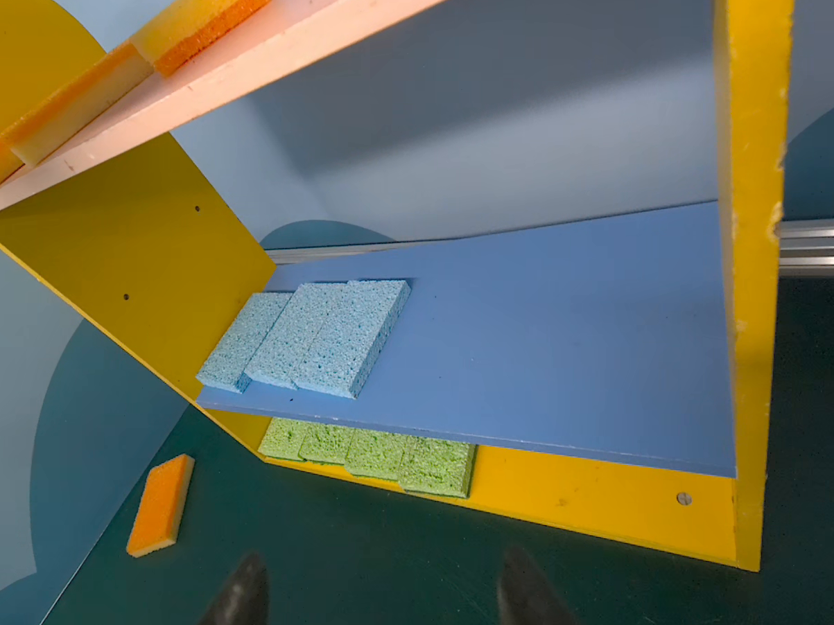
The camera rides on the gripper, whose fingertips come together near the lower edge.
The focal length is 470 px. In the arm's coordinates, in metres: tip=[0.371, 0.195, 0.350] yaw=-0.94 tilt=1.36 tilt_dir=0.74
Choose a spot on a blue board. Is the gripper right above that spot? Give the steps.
Blue board: pixel (557, 346)
Going straight down, the gripper lands: below the picture
Gap right in the picture: about 0.056 m
Gap up in the picture: about 0.202 m
Picture right, in the arm's axes = (cos(yaw), sin(yaw)) = (cos(-0.94), sin(-0.94)) = (0.590, -0.808)
Picture up, in the arm's axes = (-sin(yaw), cos(yaw)) = (0.808, 0.590)
Move = gap right * picture right + gap up * picture up = 0.056 * (0.590, -0.808) + 0.202 * (0.808, 0.590) = (0.196, 0.074) m
New position = tip + move = (0.371, 0.195) + (0.196, 0.074) = (0.567, 0.269) m
Distance to move = sqrt(0.196^2 + 0.074^2) = 0.210 m
Lined up (within 0.02 m)? 0.210 >= 0.02, so no
